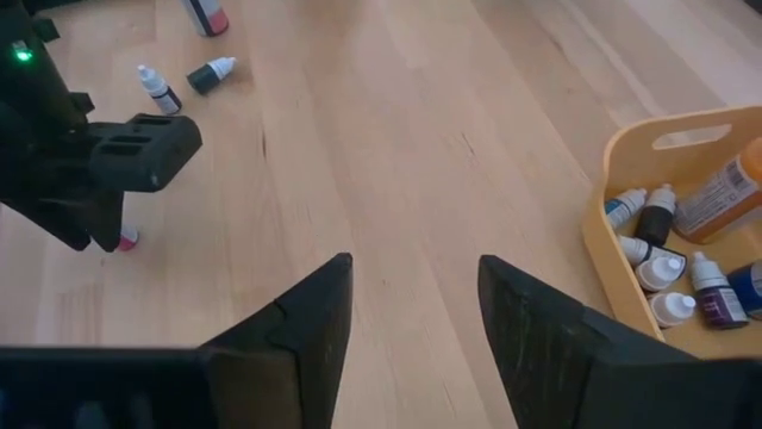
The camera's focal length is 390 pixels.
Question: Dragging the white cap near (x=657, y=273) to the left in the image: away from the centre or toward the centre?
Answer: toward the centre

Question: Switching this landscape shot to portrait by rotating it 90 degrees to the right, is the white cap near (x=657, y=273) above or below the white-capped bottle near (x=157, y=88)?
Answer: below

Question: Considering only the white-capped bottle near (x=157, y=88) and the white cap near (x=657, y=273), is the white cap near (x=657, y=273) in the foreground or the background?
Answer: the foreground

